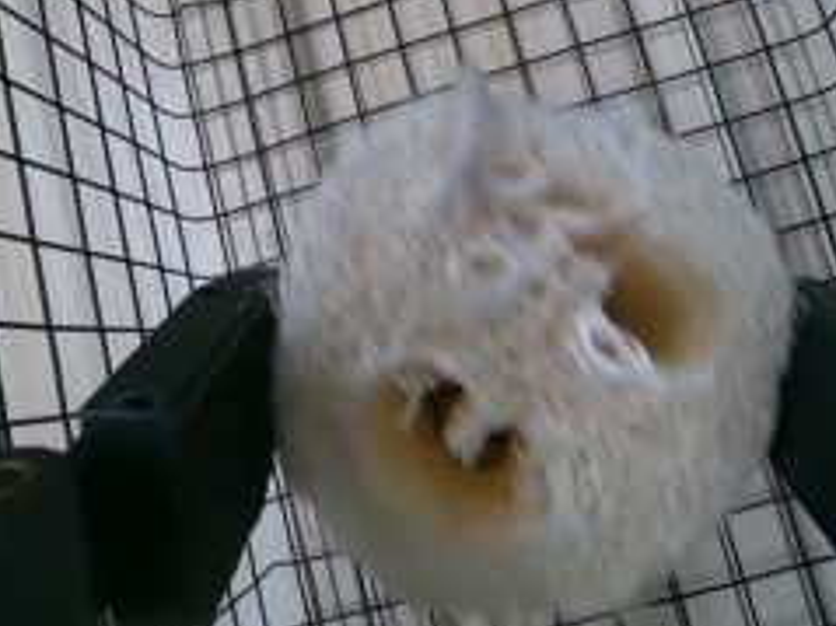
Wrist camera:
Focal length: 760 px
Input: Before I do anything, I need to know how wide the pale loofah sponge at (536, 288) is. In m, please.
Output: about 0.050 m
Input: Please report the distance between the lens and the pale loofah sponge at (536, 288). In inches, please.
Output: about 2.8 in
